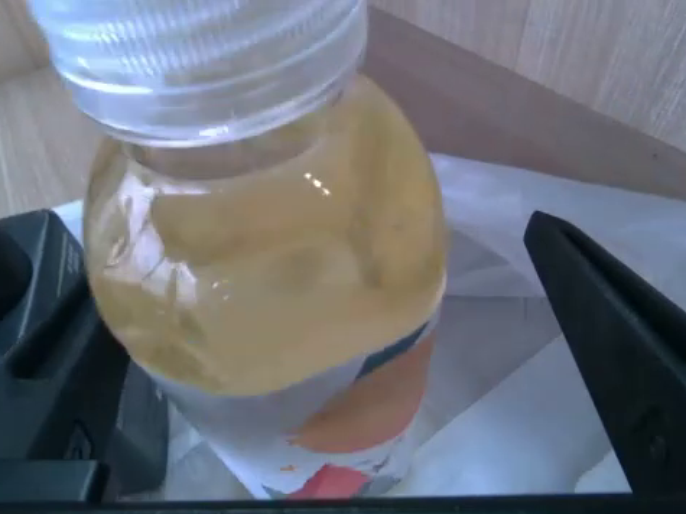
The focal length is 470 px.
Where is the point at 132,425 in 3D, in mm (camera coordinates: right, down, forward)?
(-69, 55, 150)

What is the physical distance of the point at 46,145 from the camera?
0.336 m

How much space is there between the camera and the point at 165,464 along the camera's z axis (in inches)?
6.83

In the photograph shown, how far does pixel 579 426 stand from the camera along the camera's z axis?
6.68 inches

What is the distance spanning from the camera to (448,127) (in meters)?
0.315

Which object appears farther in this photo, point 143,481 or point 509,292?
point 509,292

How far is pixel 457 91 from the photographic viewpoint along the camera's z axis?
342 millimetres

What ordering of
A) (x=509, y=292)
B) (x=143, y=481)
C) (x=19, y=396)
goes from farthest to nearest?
(x=509, y=292) → (x=143, y=481) → (x=19, y=396)

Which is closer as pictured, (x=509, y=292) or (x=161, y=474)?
(x=161, y=474)

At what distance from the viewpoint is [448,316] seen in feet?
0.688

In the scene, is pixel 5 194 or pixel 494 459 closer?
pixel 494 459

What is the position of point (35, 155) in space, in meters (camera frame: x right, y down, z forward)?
(-0.226, -0.075, 0.329)

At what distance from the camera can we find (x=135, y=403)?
15.6cm

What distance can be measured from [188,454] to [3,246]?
108 millimetres

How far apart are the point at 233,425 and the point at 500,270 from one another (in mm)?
151

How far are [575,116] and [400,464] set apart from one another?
257 millimetres

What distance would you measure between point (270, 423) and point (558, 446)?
12.3cm

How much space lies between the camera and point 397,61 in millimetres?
378

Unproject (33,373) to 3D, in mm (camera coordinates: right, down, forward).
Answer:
(-52, 20, 75)

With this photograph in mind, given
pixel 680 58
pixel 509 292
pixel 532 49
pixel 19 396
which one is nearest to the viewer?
pixel 19 396

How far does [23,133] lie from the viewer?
35.0cm

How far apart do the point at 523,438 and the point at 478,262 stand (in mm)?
73

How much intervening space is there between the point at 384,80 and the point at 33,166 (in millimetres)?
265
